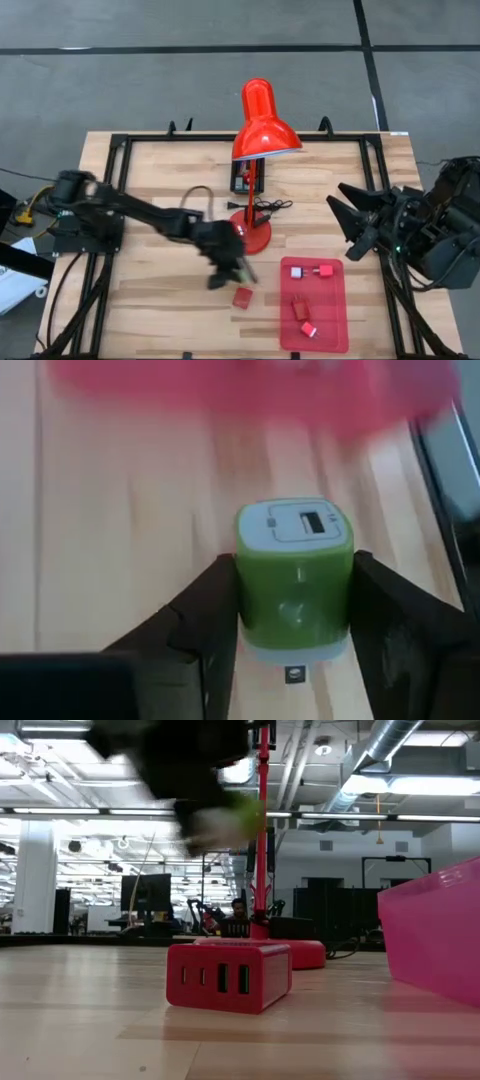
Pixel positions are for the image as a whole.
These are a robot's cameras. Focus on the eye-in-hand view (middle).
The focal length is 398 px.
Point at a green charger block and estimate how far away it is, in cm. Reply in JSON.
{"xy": [291, 567], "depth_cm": 9.0}
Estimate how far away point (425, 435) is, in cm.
34.6
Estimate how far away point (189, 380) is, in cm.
25.1
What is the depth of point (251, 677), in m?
0.209
